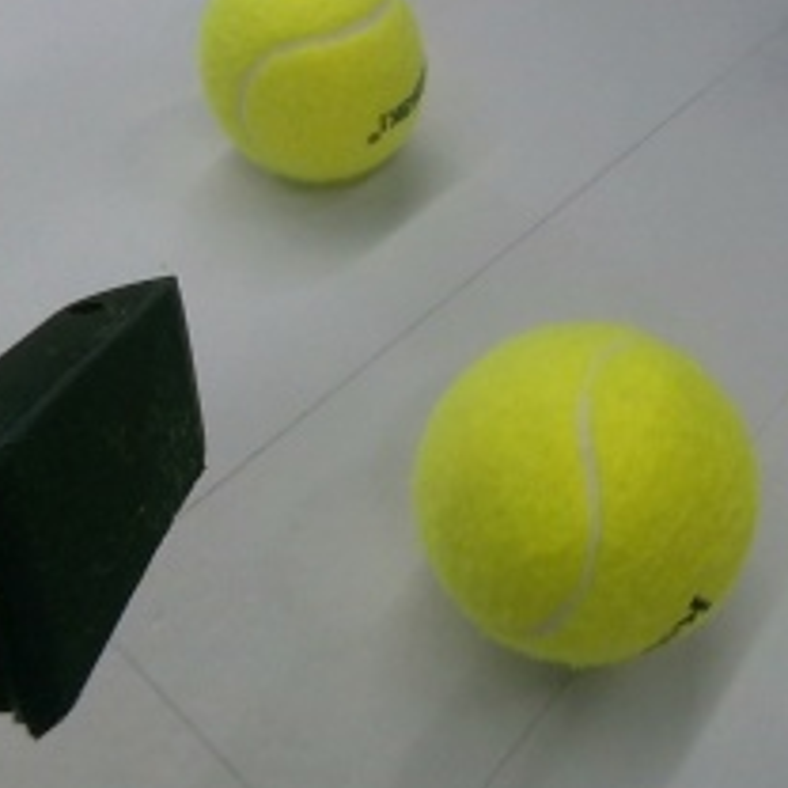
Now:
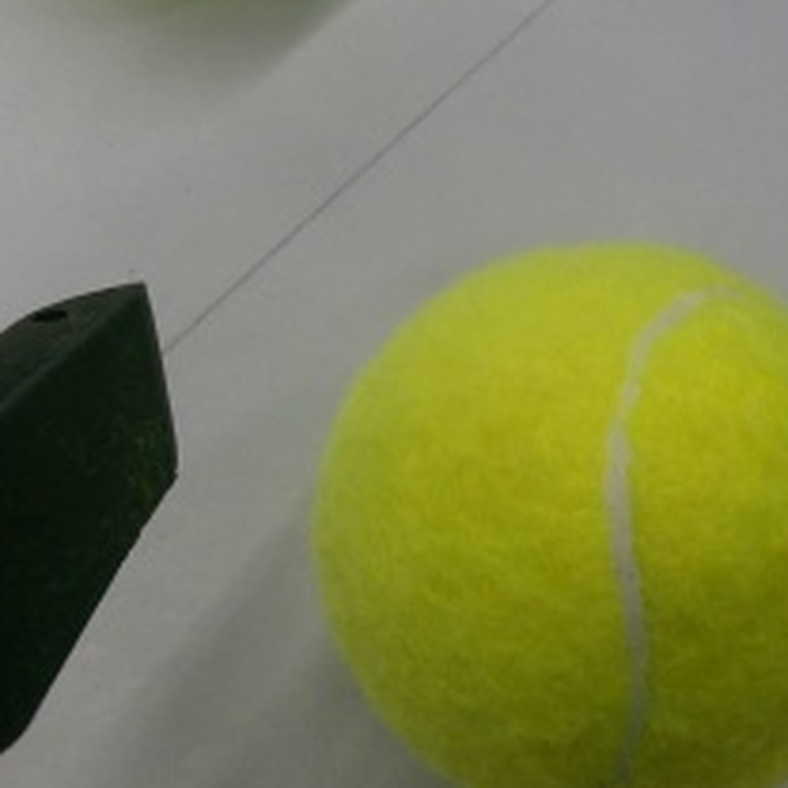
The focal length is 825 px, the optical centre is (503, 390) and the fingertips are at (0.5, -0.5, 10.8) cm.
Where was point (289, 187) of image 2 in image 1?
[380, 322]
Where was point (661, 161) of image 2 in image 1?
[636, 305]
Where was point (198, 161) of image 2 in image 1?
[319, 306]
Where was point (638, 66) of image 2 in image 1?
[621, 246]
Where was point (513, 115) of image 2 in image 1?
[534, 277]
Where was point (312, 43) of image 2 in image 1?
[397, 235]
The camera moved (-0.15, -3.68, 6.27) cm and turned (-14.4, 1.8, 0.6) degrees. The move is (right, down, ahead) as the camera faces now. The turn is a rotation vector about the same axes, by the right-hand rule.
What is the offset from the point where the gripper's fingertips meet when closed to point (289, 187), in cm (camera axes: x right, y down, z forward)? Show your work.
Same point in image 1: (380, 322)
Lens distortion: small
Without the rotation = (380, 322) rotated by (14.4, -1.8, -0.6) degrees = (344, 105)
Shift in y = 105 - 187 = -82 px
Pixels from centre = 105 - 390 = -285 px
Depth = (focal length * move down - pixels from centre * move ahead) / shift = (825 * (-3.68) - (-285) * 6.27) / (-82) = (-3036 - (-1786.95)) / (-82) = -1249.05 / (-82) = 15.2 cm
Right of the camera = (x - centre x) * depth / focal length = (289 - 503) * 15.2 / 825 = -3.9 cm
Down from the camera = (y - centre y) * depth / focal length = (187 - 390) * 15.2 / 825 = -3.7 cm
Offset = (right, down, depth) - fingertips = (-3.9, -3.7, 15.2) - (0.5, -0.5, 10.8) = (-4.4, -3.2, 4.4) cm
Between the fingers? no
